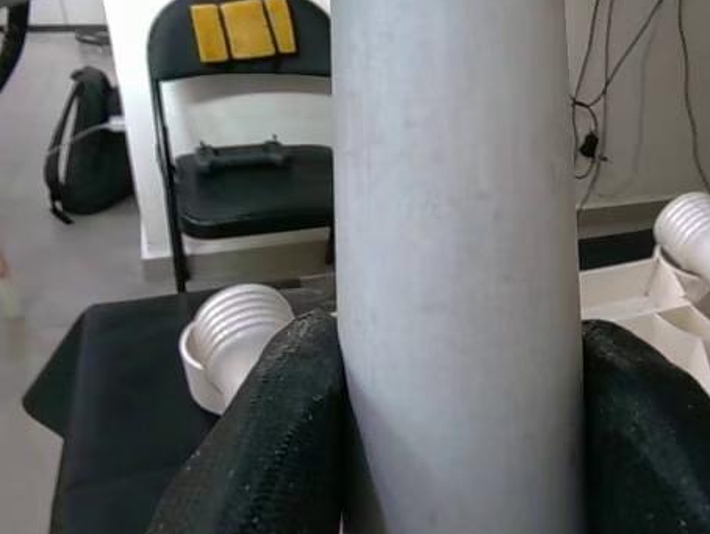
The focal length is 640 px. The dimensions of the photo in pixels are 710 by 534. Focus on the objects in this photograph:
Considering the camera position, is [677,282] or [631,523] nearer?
[631,523]

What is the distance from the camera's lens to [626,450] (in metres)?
0.069

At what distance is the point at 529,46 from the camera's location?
7.4 cm

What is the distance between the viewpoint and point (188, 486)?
6.6cm

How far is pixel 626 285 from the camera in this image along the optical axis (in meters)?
0.379

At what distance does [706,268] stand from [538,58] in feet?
1.154

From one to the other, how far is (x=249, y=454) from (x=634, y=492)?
4.1 cm

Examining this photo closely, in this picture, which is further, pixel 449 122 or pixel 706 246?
pixel 706 246

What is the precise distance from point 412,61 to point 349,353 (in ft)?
0.119

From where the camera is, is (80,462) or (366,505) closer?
(366,505)

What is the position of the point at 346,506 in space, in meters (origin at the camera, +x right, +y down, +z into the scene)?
(-0.001, 0.029, 0.079)

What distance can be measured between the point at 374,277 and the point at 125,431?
1.130ft

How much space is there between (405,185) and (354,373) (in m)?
0.024

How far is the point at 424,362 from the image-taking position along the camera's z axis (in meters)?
0.074

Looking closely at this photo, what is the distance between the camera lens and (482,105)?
0.237 ft

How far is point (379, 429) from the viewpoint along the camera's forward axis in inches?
3.01

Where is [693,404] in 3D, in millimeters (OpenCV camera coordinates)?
(37, 15, 67)

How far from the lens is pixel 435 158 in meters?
0.073

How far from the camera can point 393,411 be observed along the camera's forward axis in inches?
2.98

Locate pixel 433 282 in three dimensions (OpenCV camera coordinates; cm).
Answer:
(0.9, 0.2, 7.3)

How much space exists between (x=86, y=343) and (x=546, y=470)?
440 millimetres
